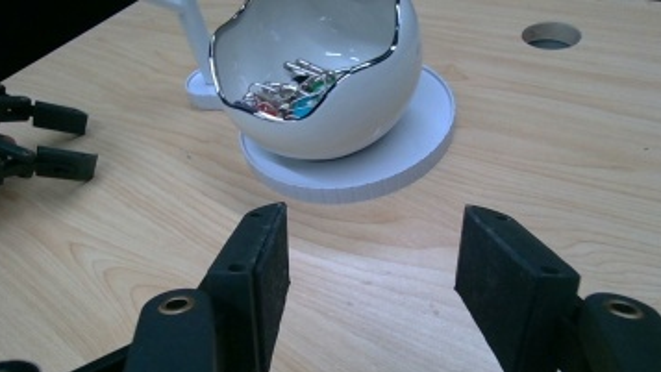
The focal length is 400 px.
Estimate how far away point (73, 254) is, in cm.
28.3
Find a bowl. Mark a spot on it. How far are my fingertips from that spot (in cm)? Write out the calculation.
Where the fingertips would meet: at (373, 245), depth ≈ 11.2 cm
Bowl: at (317, 60), depth ≈ 30.6 cm
Forward = object depth − fingertip depth = 30.6 − 11.2 = 19.4 cm
Right of the fingertips ≈ -2.7 cm
Down from the fingertips ≈ -13.0 cm
Straight-line distance = √(forward² + right² + down²) = √(19.4² + (-2.7)² + (-13.0)²) = 23.5 cm
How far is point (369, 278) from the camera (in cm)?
23.4
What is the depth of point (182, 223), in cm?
28.6
